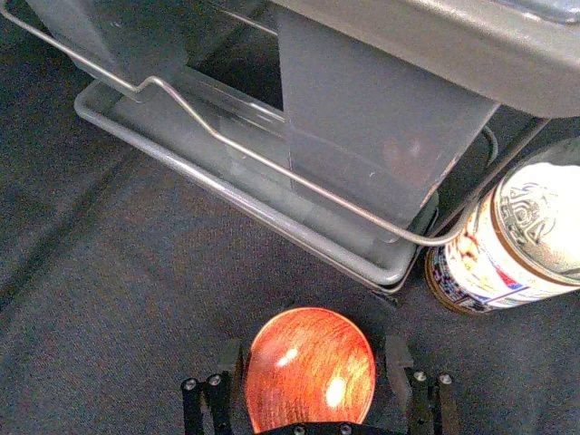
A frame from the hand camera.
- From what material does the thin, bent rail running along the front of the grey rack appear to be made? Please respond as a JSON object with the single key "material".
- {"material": "metal"}
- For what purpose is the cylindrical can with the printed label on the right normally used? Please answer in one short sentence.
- It is normally used to hold and preserve a drink or food.
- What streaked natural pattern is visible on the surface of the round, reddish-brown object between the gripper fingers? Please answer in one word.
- Woodgrain
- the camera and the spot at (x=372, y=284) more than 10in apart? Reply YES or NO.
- NO
